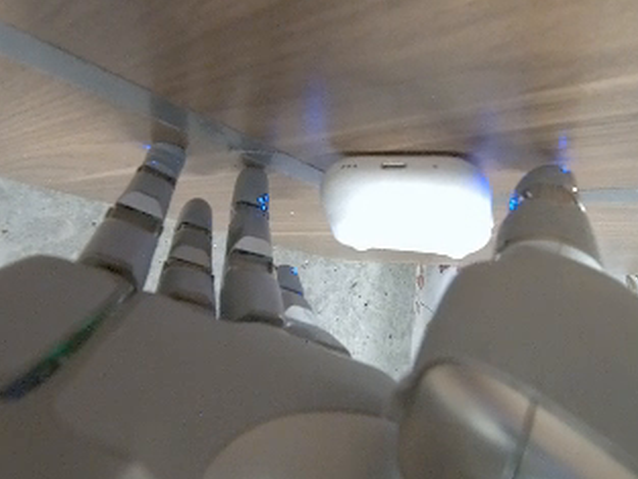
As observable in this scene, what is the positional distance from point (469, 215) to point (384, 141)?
34mm

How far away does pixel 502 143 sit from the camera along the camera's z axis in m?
0.135

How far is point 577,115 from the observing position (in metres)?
0.112

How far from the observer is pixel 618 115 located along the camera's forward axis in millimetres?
110

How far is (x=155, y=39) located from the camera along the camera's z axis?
0.325 feet

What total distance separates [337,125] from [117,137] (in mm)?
94

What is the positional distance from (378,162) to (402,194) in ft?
0.046

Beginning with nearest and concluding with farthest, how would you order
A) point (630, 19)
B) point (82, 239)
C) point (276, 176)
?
point (630, 19) → point (276, 176) → point (82, 239)

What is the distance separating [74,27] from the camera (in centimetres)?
9.8

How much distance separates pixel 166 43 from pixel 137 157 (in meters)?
0.112

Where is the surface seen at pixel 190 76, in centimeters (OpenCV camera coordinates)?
(-3.3, -3.9, 11.5)

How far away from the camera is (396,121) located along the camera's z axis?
5.01 inches

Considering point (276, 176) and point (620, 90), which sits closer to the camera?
point (620, 90)

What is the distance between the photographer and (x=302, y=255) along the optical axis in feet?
1.732

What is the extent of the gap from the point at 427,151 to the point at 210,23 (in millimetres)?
83

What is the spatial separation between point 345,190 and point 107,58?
8.0cm

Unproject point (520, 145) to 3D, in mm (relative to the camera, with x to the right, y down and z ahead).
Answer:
(60, -26, 135)

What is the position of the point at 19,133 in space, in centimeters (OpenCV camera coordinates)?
(-12.6, -4.1, 18.6)

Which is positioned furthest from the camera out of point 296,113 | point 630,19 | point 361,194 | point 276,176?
point 276,176

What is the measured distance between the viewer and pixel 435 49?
9.1 centimetres

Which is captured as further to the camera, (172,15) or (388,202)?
(388,202)

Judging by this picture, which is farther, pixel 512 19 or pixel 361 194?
pixel 361 194

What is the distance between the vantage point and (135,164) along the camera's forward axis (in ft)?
0.702
